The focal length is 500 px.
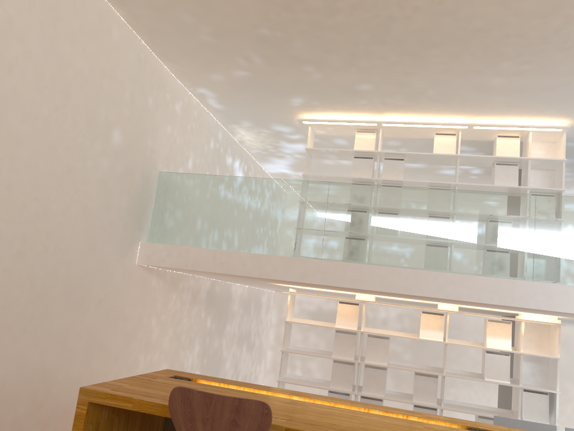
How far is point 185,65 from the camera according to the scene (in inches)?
203

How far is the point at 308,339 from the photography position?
9.70m

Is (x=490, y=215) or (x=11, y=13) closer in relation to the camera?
(x=11, y=13)

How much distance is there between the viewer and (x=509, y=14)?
3743 millimetres

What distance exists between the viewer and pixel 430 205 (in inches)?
177

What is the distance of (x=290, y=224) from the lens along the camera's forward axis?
478 cm

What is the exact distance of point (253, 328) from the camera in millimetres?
8895

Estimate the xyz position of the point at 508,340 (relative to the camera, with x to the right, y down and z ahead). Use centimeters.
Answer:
(231, 131, 519)

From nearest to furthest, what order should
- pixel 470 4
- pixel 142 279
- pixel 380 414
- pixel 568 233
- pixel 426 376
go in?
pixel 380 414 < pixel 470 4 < pixel 568 233 < pixel 142 279 < pixel 426 376

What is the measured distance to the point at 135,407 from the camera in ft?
6.33

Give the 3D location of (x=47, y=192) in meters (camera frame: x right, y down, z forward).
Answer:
(-1.78, -0.17, 3.70)

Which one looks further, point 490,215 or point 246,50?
point 246,50

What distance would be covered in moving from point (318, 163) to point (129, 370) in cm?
439

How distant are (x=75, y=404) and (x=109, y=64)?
2911 millimetres

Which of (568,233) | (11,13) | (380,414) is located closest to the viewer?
(380,414)

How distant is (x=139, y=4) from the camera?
420cm

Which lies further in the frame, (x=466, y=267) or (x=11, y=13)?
(x=466, y=267)

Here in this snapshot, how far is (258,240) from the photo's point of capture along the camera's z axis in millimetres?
4822

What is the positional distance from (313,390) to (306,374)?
1.04 feet

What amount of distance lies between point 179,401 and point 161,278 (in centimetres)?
384

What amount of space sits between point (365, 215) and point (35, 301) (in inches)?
111

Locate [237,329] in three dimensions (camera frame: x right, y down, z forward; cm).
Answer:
(-80, 184, 805)

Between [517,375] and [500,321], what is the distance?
22.8 inches
